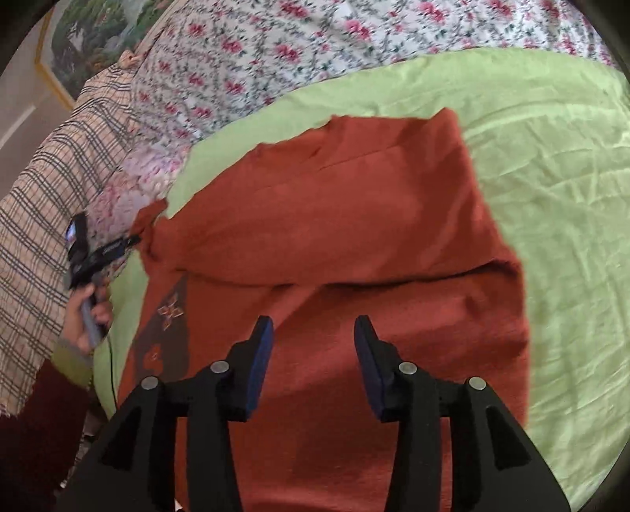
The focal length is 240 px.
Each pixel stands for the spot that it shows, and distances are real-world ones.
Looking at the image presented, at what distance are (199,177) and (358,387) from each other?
52.5 centimetres

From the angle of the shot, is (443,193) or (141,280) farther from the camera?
(141,280)

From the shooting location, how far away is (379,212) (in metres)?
0.211

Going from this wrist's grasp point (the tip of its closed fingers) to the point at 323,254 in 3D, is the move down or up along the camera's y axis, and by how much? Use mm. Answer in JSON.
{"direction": "up", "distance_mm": 41}

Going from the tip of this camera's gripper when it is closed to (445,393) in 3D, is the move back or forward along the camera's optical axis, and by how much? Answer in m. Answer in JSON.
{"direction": "back", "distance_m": 0.064}

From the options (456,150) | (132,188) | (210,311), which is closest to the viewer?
(456,150)

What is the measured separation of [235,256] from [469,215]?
0.220m

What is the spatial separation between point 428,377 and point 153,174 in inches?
29.73

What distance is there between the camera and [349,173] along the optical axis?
258 mm

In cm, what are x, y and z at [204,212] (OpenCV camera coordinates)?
(-15.6, -6.9, 32.4)

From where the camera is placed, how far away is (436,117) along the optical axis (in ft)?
0.695

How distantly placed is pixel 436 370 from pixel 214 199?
0.343 m

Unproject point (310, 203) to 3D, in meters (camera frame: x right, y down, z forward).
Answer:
(-0.001, -0.060, 0.256)

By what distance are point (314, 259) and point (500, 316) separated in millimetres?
154

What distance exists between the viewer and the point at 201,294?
26.2 cm

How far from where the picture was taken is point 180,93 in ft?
1.433

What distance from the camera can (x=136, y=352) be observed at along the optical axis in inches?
11.35

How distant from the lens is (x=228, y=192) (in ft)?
1.068

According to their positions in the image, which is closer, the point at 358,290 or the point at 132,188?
the point at 358,290

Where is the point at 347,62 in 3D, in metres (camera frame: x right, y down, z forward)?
(0.067, -0.364, 0.335)

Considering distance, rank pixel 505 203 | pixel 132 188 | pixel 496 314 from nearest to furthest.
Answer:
pixel 496 314 → pixel 505 203 → pixel 132 188

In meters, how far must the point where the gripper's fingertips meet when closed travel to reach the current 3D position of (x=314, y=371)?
0.053

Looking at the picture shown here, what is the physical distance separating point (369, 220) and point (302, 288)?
0.276ft

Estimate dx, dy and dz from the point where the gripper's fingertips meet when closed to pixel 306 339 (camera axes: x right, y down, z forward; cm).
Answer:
(-0.4, 2.3, 4.5)

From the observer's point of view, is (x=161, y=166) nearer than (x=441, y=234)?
No

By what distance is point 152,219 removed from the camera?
52.6cm

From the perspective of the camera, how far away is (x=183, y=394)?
66 mm
